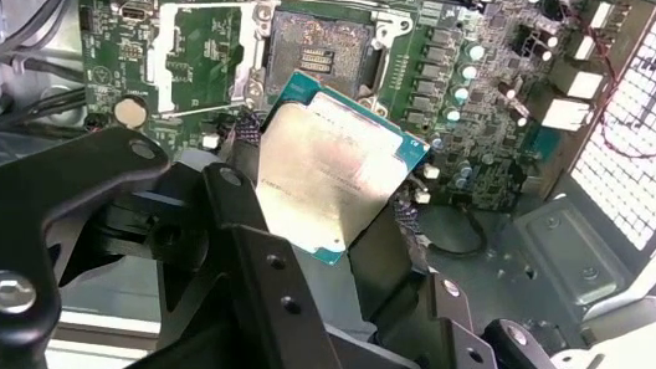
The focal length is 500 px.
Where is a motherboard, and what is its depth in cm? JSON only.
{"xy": [436, 24], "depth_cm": 28.6}
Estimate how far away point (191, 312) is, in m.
0.093
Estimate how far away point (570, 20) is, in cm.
28.0
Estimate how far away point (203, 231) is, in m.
0.105
